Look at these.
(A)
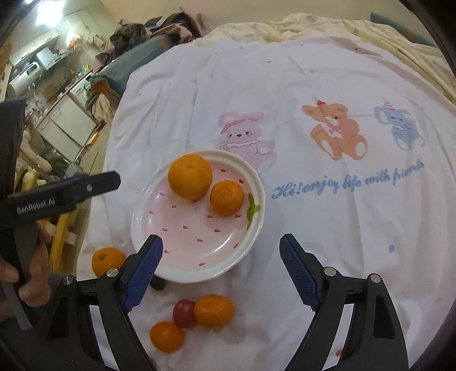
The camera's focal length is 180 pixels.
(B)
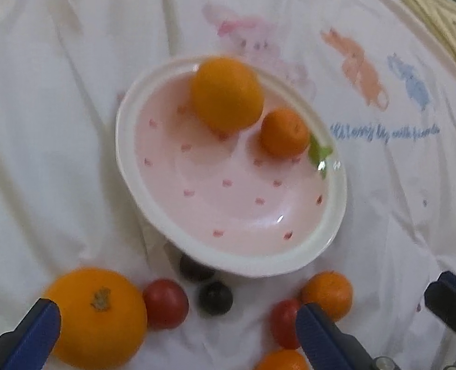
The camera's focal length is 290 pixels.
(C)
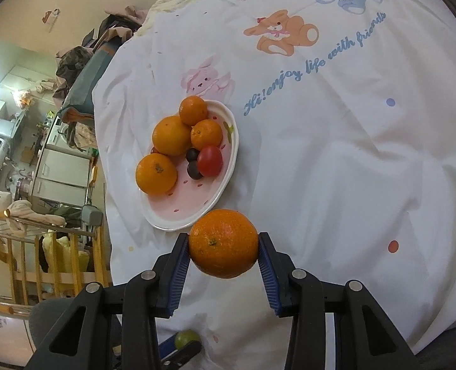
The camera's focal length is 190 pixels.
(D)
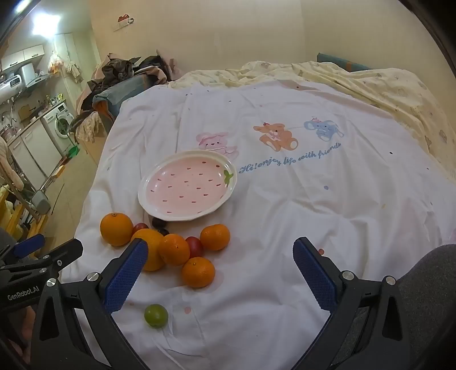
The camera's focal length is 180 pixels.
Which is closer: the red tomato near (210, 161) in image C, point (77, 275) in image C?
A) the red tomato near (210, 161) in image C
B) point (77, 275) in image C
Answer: A
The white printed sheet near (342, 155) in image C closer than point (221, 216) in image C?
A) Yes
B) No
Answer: B
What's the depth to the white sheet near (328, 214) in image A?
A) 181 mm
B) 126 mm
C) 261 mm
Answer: A
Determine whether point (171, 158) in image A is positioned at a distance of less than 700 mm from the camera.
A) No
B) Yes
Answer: B
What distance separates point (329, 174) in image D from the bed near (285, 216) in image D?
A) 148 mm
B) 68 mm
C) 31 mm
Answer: A
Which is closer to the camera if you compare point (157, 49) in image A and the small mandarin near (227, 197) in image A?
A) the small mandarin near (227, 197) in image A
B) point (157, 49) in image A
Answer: A
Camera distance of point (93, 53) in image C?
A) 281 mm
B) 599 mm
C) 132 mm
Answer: B
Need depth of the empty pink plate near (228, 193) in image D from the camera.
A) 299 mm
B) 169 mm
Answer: A
